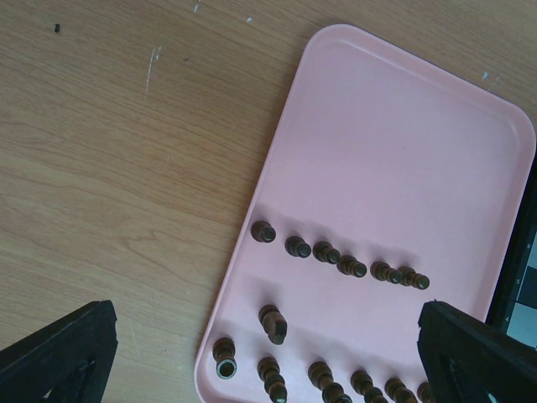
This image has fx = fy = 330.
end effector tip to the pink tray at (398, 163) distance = 0.217 metres.
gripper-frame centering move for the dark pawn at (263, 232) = 0.003 metres left, 0.043 metres down.
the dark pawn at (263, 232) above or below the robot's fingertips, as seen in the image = Above.
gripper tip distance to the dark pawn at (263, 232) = 0.132 metres.
